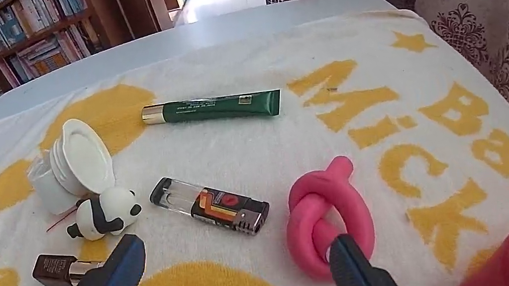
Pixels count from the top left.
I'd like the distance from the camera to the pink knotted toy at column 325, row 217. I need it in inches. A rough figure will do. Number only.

6

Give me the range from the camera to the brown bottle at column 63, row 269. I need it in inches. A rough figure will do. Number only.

7

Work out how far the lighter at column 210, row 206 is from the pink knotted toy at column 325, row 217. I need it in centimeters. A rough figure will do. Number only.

7

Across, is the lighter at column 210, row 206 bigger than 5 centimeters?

No

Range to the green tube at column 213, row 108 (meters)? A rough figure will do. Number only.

0.26

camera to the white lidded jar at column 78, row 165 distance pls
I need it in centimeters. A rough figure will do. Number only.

20

